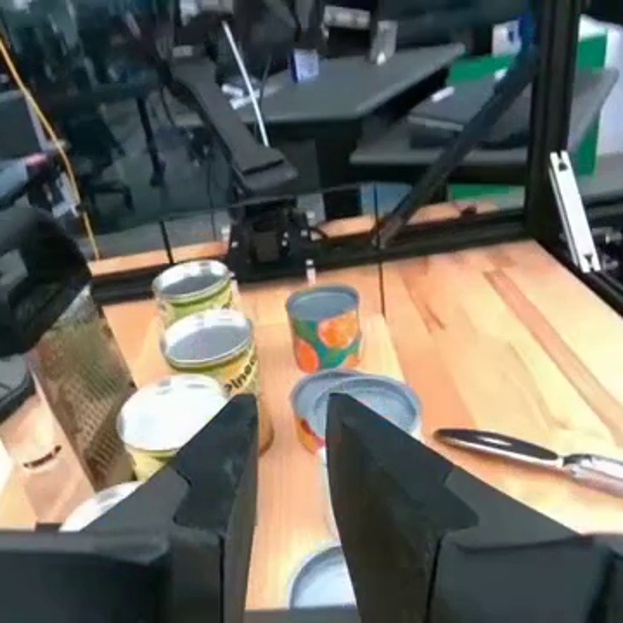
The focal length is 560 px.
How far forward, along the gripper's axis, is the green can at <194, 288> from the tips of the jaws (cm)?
The gripper's remaining advance to be level with the green can at <194, 288> is 35.6 cm.
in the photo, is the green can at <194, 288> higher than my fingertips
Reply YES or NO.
YES.
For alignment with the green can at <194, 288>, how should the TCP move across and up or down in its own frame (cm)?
To center the green can at <194, 288> on the tool axis, the gripper moves 4.7 cm to the left and 8.3 cm down.
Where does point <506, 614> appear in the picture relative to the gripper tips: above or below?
Point <506, 614> appears below the gripper tips in the picture.
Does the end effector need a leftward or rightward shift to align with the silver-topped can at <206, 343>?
The side of the gripper that the silver-topped can at <206, 343> is on is the left.
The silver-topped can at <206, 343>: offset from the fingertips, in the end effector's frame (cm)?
Using the gripper's own axes, the move from the fingertips to the silver-topped can at <206, 343> is 3.2 cm to the left, 9.5 cm down and 26.4 cm forward.
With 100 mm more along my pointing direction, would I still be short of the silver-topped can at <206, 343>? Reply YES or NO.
YES
